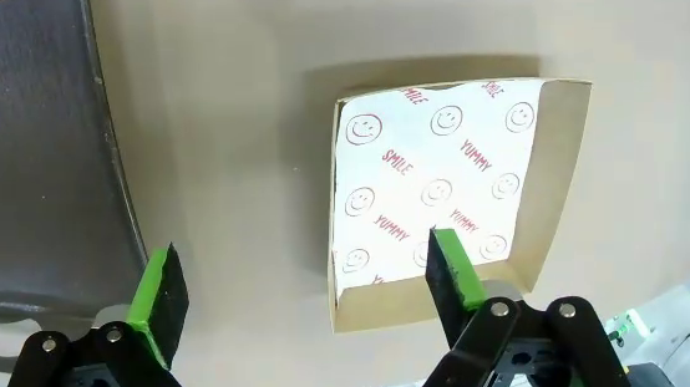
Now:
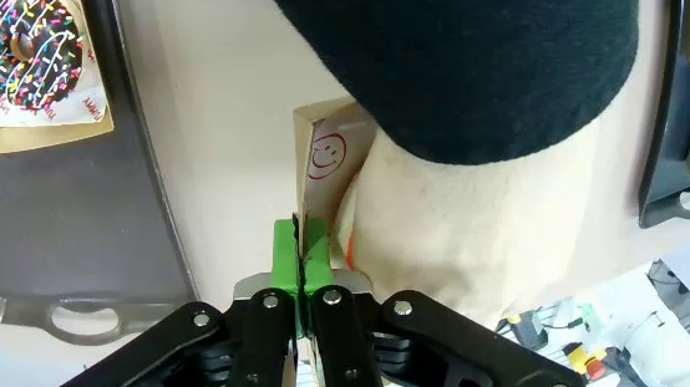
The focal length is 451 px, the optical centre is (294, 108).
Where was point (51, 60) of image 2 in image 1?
out of view
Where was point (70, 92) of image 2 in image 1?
out of view
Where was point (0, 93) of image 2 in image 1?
out of view
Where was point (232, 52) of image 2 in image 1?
out of view
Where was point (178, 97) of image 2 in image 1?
out of view
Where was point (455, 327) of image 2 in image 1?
on the gripper
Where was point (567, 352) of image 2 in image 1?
hidden
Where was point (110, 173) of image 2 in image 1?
[25, 93]
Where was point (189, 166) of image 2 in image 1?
[161, 83]
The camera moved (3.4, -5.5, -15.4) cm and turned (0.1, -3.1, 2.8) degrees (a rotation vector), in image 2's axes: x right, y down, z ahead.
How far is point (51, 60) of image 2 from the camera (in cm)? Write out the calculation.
Match in image 1: out of view, so can't triangulate
Depth by eye ~ 26.9 cm
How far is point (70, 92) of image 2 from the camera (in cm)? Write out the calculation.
Match in image 1: out of view, so can't triangulate
Depth by eye ~ 29.1 cm
